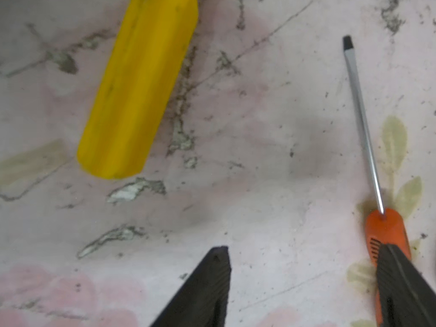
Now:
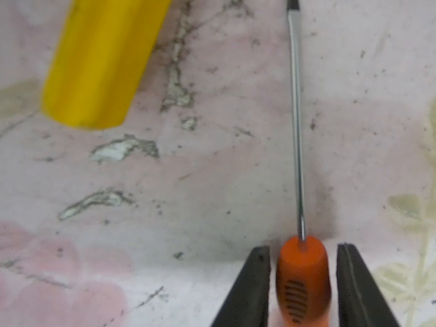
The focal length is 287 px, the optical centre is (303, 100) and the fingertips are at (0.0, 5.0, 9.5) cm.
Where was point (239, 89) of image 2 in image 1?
[231, 131]
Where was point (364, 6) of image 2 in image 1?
[325, 59]
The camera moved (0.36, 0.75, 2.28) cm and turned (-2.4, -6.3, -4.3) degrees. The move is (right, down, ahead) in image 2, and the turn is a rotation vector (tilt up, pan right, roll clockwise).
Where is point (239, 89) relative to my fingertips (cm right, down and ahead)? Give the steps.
Match in image 1: (231, 131)
Lens distortion: small, but non-square pixels can throw off triangulation
Depth by eye: about 8.4 cm
Right of the camera = (x - centre x) * depth / focal length = (239 - 303) * 8.4 / 287 = -1.9 cm
Down from the camera = (y - centre y) * depth / focal length = (89 - 100) * 8.4 / 287 = -0.3 cm
From the fingertips = (right, down, depth) - fingertips = (-1.9, -0.3, 8.4) - (0.0, 5.0, 9.5) = (-1.9, -5.3, -1.1) cm
Is that point where the fingertips would close? no
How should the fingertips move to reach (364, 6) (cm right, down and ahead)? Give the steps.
Match in image 1: (325, 59)
Lens distortion: small
Without the rotation = (325, 59) rotated by (2.4, 6.3, 4.3) degrees = (361, 49)
Parallax in y = 49 - 6 = 43 px
Pixels from centre = 49 - 100 = -51 px
Depth = (focal length * move down - pixels from centre * move ahead) / parallax = (287 * 0.75 - (-51) * 2.28) / 43 = (215.25 - (-116.28)) / 43 = 331.53 / 43 = 7.7 cm
Right of the camera = (x - centre x) * depth / focal length = (364 - 303) * 7.7 / 287 = 1.6 cm
Down from the camera = (y - centre y) * depth / focal length = (6 - 100) * 7.7 / 287 = -2.5 cm
From the fingertips = (right, down, depth) - fingertips = (1.6, -2.5, 7.7) - (0.0, 5.0, 9.5) = (1.6, -7.5, -1.8) cm
Is that point where the fingertips would close? no
